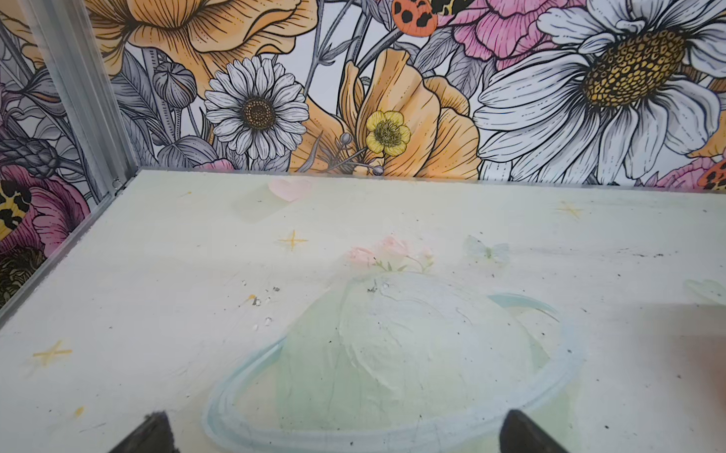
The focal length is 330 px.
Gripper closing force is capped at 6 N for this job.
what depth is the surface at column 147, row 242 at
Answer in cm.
31
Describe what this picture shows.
A white surface painted with a pale green ringed planet, small yellow stars and faint pink flowers sits in front of a wall covered in a bold floral print with daisies and orange blooms.
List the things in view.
painted white surface, ringed planet design, yellow stars, floral backdrop, dark gripper tips
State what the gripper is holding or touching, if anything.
nothing visible
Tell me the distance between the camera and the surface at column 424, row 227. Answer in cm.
37
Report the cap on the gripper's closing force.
6 N
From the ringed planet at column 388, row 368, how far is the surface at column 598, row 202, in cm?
36
